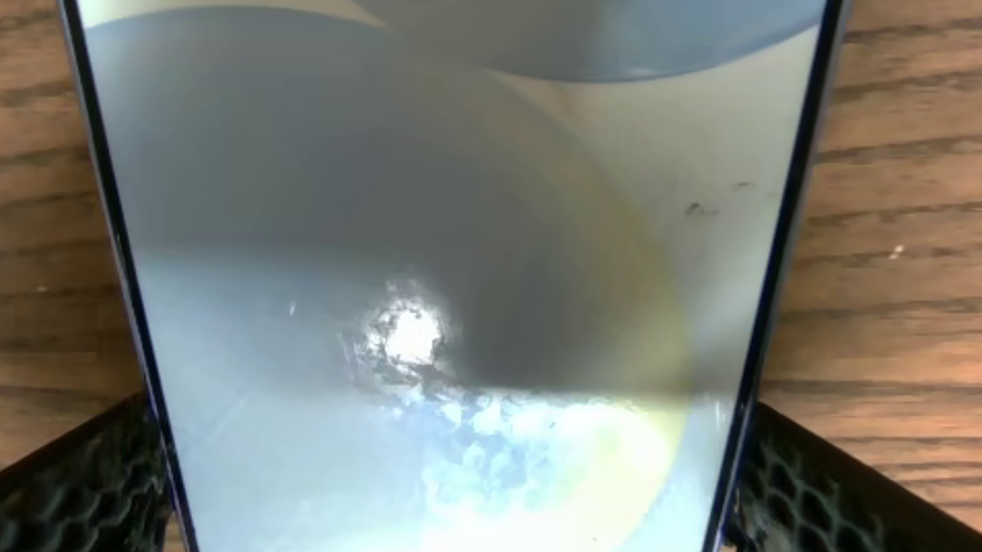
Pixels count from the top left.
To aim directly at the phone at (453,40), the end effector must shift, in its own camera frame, up.
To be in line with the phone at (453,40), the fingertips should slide 0.1 centimeters to the right.
